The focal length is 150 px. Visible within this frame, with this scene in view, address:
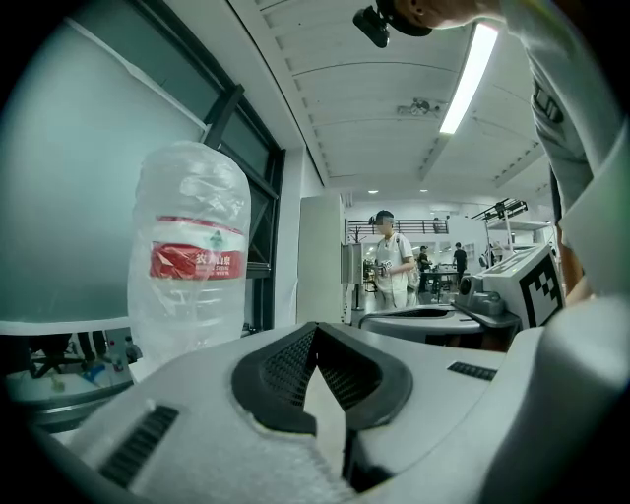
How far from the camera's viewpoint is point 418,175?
2.358m

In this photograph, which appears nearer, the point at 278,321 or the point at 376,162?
the point at 278,321

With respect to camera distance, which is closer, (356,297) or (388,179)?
(388,179)

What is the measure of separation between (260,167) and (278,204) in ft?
1.653

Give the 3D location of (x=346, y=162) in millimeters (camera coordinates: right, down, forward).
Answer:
(537, -1533, 2357)

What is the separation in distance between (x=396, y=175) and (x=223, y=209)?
3.150m

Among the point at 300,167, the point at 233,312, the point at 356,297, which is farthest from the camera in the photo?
the point at 356,297

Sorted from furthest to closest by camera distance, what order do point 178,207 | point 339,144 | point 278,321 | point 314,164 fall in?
point 314,164, point 339,144, point 278,321, point 178,207

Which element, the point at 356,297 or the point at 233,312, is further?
the point at 356,297

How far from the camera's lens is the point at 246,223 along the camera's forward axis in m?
0.324

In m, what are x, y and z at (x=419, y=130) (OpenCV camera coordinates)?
(1.385, -1.595, 1.406)

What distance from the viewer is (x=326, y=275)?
1.352 meters

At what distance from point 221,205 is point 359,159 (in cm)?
262.9

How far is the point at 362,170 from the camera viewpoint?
8.284ft

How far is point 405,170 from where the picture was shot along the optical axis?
2346mm

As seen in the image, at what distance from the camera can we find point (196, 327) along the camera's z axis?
0.633 ft

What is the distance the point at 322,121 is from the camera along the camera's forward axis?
1.538 metres

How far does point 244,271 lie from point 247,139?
1.634 m

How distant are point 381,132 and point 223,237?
7.628 ft

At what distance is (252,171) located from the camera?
113.8 cm

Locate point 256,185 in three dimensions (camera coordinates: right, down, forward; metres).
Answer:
(-0.547, -0.605, 1.268)

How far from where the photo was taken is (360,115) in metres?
1.389

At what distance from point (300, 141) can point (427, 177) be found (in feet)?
7.583
